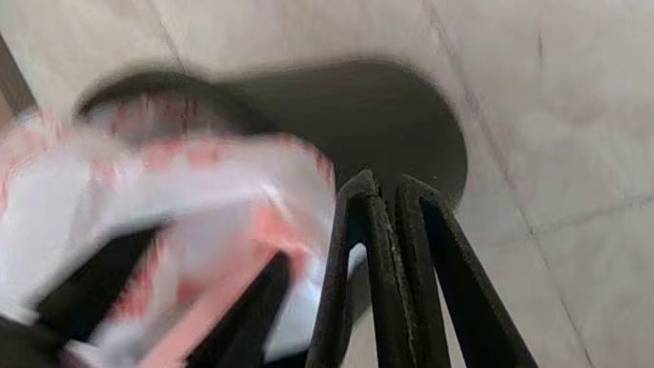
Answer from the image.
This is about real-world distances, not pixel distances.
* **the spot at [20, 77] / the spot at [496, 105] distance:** 68.7cm
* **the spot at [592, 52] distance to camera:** 47.1cm
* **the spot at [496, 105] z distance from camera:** 52.6cm
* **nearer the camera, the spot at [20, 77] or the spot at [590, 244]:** the spot at [590, 244]
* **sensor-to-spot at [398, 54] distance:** 56.0cm
